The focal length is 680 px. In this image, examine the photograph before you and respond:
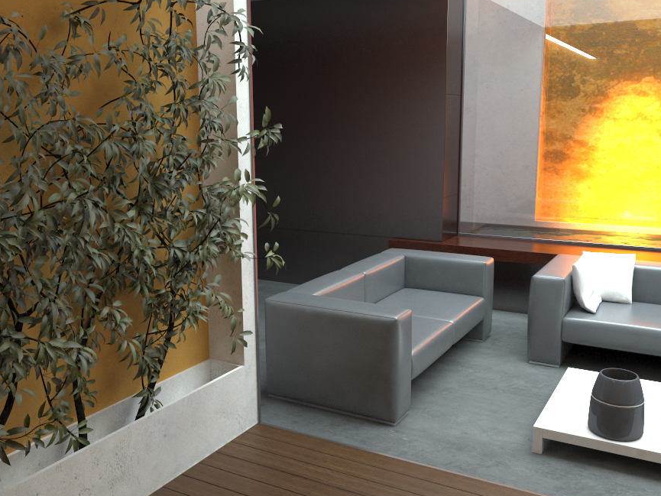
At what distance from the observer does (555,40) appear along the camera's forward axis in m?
6.18

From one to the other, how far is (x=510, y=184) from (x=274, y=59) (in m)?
2.73

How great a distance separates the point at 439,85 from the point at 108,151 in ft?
14.0

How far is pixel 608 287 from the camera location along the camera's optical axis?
5.12 m

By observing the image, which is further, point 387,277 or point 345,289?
point 387,277

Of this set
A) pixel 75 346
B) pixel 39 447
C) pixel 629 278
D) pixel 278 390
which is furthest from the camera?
pixel 629 278

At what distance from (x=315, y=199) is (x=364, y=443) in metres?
3.73

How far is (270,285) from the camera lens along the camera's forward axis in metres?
7.37

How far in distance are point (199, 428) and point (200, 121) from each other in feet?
5.36

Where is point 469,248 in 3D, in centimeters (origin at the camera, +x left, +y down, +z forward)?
(-128, 1, 629)

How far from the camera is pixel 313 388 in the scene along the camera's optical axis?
13.6 ft

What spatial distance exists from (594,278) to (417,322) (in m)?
1.51

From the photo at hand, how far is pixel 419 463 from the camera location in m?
3.51

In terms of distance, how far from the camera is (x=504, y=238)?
6.69 metres

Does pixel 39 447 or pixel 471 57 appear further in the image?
pixel 471 57

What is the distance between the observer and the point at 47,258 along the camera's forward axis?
2.38 metres

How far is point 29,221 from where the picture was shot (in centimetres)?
231

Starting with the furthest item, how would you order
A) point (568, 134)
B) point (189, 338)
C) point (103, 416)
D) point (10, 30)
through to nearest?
point (568, 134) → point (189, 338) → point (103, 416) → point (10, 30)

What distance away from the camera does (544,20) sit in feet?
20.3

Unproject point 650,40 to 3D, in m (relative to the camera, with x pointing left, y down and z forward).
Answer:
(-2.71, -1.76, 5.82)

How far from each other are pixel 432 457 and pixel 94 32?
8.80 ft

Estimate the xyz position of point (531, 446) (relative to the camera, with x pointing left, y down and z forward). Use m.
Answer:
(-1.09, 1.08, 3.72)

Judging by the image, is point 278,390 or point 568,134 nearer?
point 278,390
